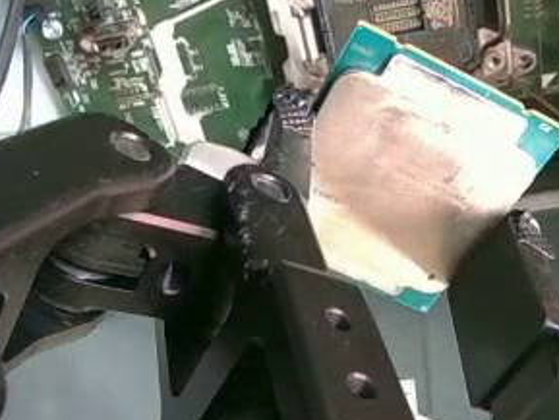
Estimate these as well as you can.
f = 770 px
**Question:** Which is the far one, the spot at pixel (296,78) or the spot at pixel (316,120)?
**Answer:** the spot at pixel (296,78)

**Question:** Which is the far one, the spot at pixel (39,310) or the spot at pixel (188,37)?
**Answer:** the spot at pixel (188,37)

**Question:** Which is the far one, the spot at pixel (306,173) or the spot at pixel (258,314)?
**Answer:** the spot at pixel (306,173)

**Question:** Could you estimate how far the spot at pixel (399,10) is from the camera?
**Answer:** approx. 29.3 centimetres

**Question:** What's the as-the-crow-flies distance from the spot at pixel (39,310) to the spot at pixel (399,10)?
**Answer:** approx. 22.5 centimetres

**Question:** If I drew a straight line from the spot at pixel (296,78) to the spot at pixel (306,173), how long would it be?
**Answer:** approx. 18.5 centimetres

